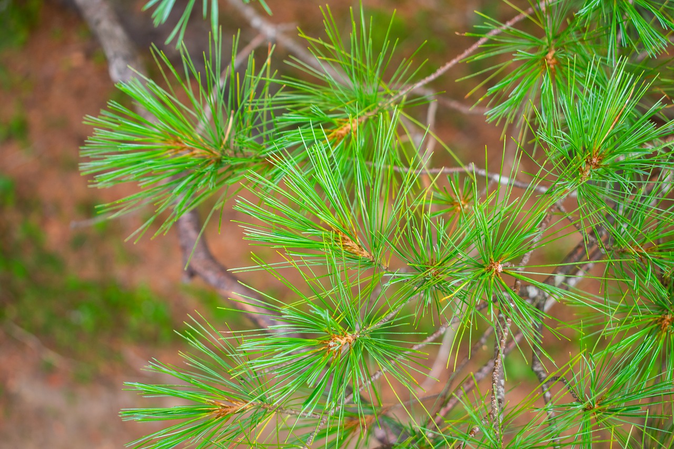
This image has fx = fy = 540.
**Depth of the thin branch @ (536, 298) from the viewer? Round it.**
roughly 29 cm

